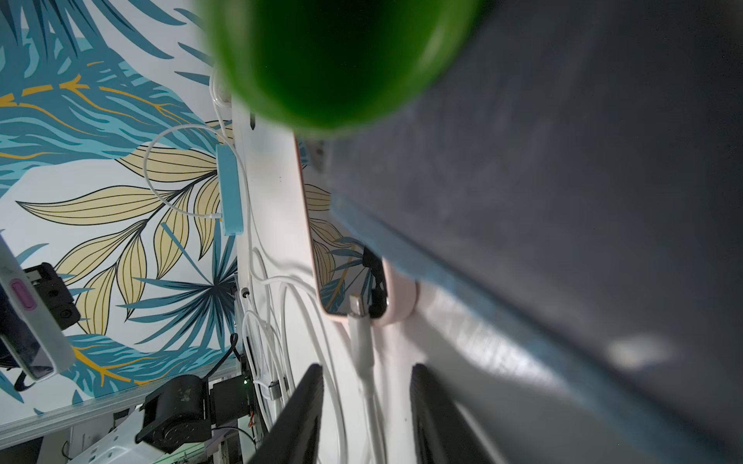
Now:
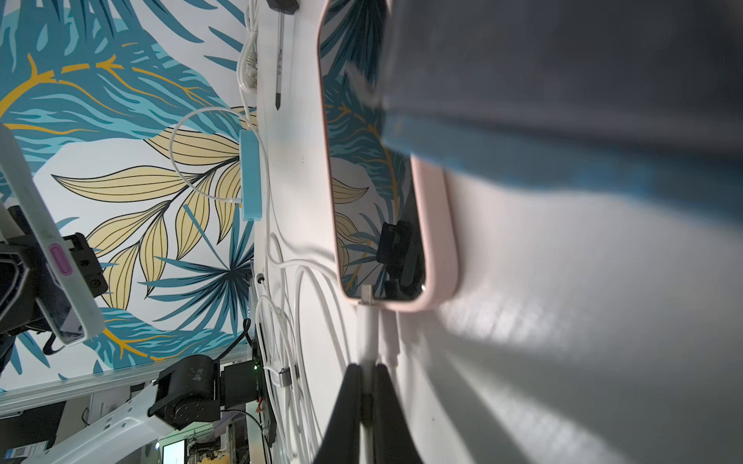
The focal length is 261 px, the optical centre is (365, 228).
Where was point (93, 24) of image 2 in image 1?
[55, 44]
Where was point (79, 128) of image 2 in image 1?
[44, 151]
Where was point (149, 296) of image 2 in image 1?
[129, 318]
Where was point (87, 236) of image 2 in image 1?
[57, 263]
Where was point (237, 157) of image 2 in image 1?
[215, 171]
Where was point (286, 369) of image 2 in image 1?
[275, 382]
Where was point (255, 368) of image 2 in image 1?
[245, 382]
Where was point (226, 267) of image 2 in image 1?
[210, 282]
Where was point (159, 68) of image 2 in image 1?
[128, 86]
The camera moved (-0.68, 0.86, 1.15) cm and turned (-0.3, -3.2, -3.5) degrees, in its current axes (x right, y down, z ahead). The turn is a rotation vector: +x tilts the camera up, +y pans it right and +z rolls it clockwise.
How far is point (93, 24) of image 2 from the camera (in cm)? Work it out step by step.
Same point in image 1: (55, 44)
Lens distortion: small, but non-square pixels can throw off triangulation
Estimated depth ≈ 42.5 cm
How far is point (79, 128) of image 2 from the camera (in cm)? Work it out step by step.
Same point in image 1: (44, 151)
Lens distortion: small
Corrected for the turn = (44, 151) rotated by (0.3, 3.2, 3.5) degrees = (83, 137)
Shift in y = 137 - 128 = 9 px, too small to triangulate
Estimated depth ≈ 46.4 cm
